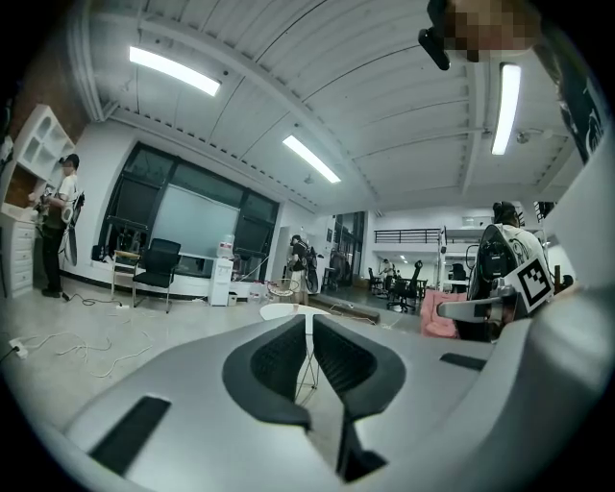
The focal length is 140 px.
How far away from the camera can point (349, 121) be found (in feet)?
4.939

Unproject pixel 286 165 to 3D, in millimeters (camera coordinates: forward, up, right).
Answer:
(2663, 1574, -413)

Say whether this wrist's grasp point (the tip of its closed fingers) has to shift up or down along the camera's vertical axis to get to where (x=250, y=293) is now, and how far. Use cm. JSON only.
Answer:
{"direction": "down", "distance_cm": 93.6}

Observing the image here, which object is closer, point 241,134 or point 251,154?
point 241,134

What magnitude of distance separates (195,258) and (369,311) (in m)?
3.678

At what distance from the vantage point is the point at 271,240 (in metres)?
3.555

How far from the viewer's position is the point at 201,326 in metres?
1.402

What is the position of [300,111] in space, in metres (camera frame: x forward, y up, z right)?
(1.315, 1.523, -0.084)

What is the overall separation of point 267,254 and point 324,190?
6.876ft

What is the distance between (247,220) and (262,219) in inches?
15.45

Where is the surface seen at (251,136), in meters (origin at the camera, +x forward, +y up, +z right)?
(1.952, 1.756, -0.916)

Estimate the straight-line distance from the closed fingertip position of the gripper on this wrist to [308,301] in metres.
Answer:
3.511

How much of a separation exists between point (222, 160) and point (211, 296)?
2516mm

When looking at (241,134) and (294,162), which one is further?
(294,162)

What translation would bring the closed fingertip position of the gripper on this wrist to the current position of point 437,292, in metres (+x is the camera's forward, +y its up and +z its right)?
(1.503, -0.640, 1.863)

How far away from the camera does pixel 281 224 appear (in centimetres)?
355.2

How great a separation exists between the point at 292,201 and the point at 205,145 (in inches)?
94.28

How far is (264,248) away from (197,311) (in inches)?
82.67

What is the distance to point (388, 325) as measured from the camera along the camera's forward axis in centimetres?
233.7

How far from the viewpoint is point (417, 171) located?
205.1cm

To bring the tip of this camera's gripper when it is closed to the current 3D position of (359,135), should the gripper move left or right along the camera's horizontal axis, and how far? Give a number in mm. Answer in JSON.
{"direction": "right", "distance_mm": 730}

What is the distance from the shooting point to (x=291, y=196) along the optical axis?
12.094 ft

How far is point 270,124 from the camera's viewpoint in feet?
5.582

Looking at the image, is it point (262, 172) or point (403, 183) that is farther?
point (262, 172)

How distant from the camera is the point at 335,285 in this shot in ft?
15.652
